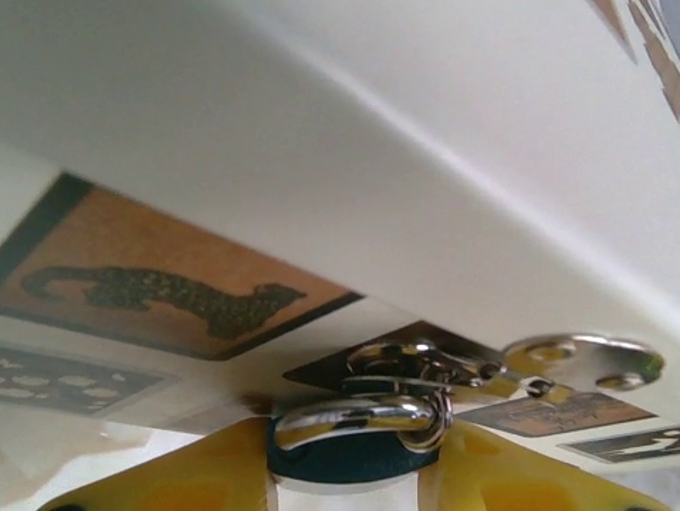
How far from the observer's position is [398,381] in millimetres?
79

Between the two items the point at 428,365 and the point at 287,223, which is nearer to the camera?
the point at 287,223

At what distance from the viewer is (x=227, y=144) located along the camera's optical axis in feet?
0.14

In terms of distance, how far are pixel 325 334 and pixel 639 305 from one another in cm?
3.6

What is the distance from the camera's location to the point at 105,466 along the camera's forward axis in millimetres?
132

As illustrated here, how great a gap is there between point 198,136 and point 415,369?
0.160ft

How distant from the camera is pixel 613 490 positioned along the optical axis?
0.223 ft

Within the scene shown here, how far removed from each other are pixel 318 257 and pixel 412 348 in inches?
0.99

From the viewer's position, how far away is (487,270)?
0.06 m

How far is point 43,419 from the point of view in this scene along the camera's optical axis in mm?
124

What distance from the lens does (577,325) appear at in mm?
63

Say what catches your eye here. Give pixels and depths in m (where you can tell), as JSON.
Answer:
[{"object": "cream box", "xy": [327, 73]}, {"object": "silvery shackle", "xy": [357, 418], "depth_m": 0.079}, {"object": "padlock", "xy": [357, 454], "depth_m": 0.086}, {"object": "metal latch", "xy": [401, 362], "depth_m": 0.077}]

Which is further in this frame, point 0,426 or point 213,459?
point 0,426

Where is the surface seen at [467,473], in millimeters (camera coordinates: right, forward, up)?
(17, 72, -28)

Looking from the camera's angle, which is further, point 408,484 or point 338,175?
point 408,484

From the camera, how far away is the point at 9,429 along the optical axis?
120mm

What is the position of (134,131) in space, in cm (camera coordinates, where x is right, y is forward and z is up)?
(-1.6, 4.2, 0.9)

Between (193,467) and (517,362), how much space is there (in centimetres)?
4.5
